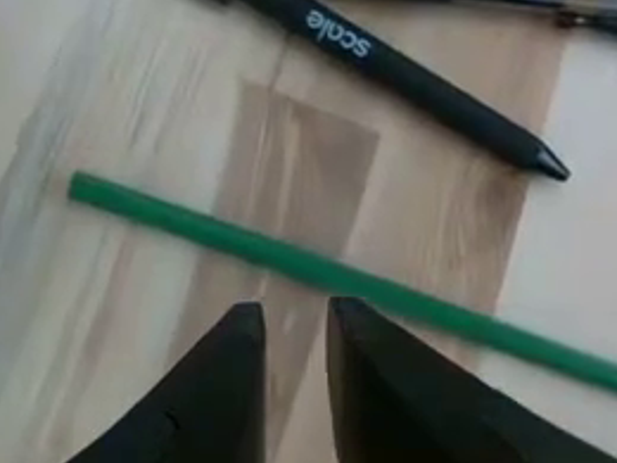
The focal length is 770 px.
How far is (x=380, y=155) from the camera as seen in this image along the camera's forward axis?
21.2 cm

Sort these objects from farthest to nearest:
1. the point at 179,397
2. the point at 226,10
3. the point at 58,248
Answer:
the point at 226,10
the point at 58,248
the point at 179,397

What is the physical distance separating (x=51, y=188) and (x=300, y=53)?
3.02 inches

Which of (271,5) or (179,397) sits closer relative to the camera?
(179,397)

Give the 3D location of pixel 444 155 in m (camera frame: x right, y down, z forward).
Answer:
(0.037, -0.021, 0.217)

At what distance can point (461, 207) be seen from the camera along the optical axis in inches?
8.48

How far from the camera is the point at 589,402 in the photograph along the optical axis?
215 millimetres

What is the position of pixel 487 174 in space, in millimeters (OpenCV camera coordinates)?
(49, -16, 219)

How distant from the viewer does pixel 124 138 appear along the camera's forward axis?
19.5 cm

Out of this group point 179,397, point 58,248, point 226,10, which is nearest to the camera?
point 179,397

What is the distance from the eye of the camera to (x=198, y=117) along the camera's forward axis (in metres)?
0.201

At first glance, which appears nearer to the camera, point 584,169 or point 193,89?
point 193,89

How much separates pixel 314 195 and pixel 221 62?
0.044 metres

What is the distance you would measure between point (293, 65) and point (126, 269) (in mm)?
72

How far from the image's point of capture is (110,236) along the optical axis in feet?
0.623

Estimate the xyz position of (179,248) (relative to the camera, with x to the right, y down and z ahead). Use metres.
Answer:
(-0.033, 0.004, 0.194)

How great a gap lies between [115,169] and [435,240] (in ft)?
0.286

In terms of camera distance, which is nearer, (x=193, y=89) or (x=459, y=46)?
(x=193, y=89)

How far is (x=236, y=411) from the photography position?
72mm

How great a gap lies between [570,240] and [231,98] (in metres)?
0.101

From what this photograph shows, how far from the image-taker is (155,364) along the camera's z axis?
0.616ft

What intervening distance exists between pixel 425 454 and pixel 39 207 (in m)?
0.142

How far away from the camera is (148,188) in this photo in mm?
194
